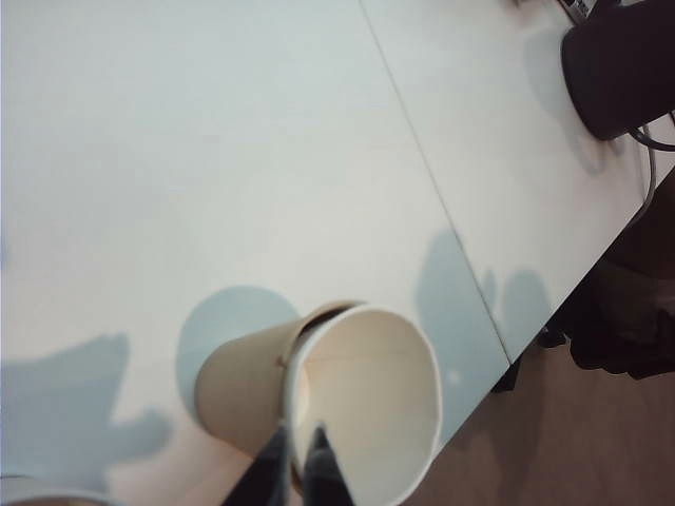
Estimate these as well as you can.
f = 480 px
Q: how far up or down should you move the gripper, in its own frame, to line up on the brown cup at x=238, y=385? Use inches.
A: Move the gripper 2.5 inches down.
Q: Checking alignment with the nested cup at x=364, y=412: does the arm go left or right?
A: The answer is right.
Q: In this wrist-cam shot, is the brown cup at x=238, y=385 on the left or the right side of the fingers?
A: Left for the brown cup at x=238, y=385.
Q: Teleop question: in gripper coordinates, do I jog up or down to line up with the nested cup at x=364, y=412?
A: Go down.
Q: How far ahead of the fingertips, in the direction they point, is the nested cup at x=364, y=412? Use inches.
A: About 3.5 inches along the axis.
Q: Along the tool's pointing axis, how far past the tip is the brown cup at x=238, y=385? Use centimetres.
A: 8.2 centimetres forward.
